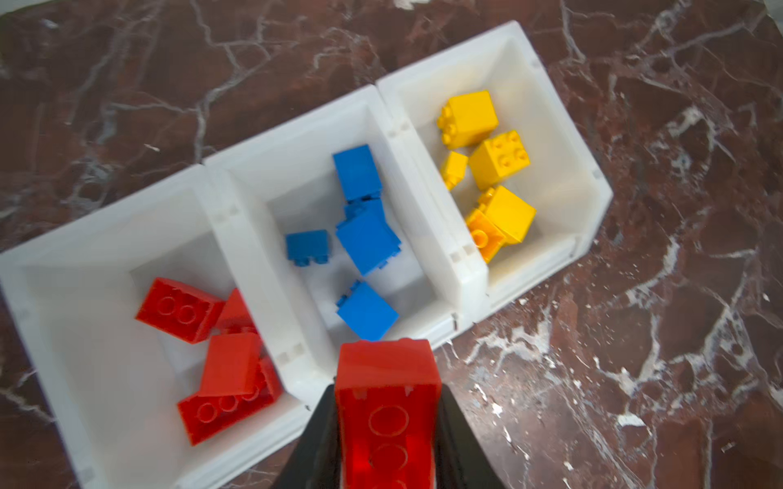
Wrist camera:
The distance from the red-lego bin at (208, 415) to the white bin at (496, 63) is 34.2 cm.
As for the red-lego bin at (208, 415) and the red lego at (387, 386), the farther away is the red-lego bin.
The overall length of the white bin at (496, 63) works out to 18.5 cm.
